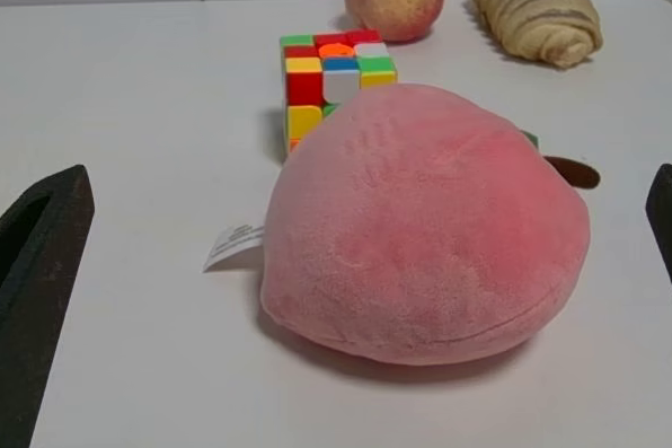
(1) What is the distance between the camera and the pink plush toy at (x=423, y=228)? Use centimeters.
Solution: 23.5
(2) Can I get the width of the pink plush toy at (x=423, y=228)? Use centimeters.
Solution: 11.3
